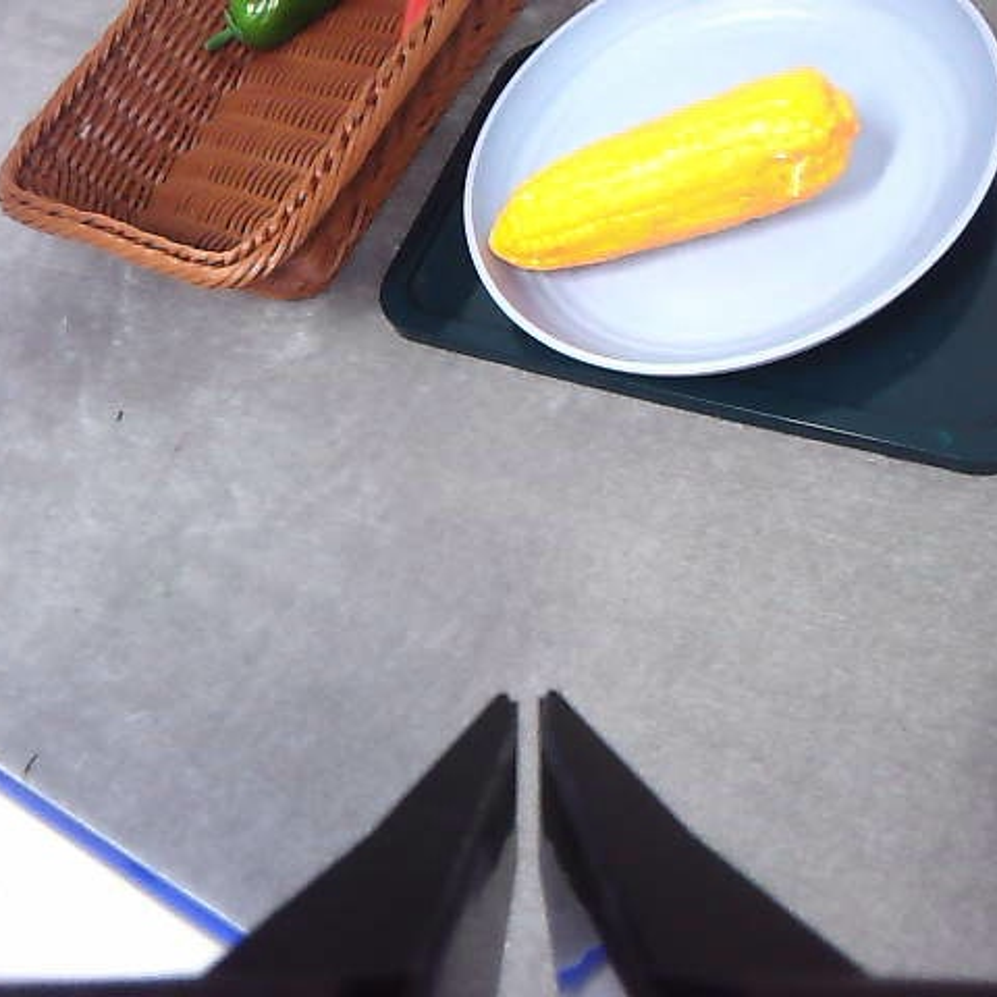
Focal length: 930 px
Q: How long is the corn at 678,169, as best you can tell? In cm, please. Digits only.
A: 13.6
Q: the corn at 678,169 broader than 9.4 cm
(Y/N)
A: N
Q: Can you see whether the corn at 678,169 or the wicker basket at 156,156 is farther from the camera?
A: wicker basket
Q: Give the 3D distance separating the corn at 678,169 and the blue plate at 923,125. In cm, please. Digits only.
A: 9.1
